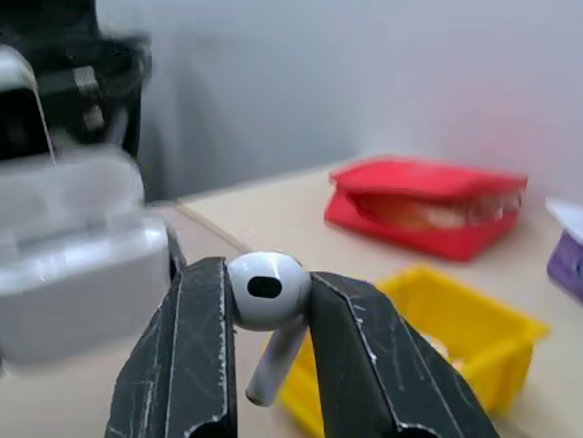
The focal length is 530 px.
the point at [70, 315] distance from viewpoint:
12 cm.
camera proximity the point at [8, 210] vs the point at [445, 237]:
The point at [8, 210].
lens-to-point at [253, 280] distance:
10 cm.
the point at [220, 371] depth value:
6 cm.
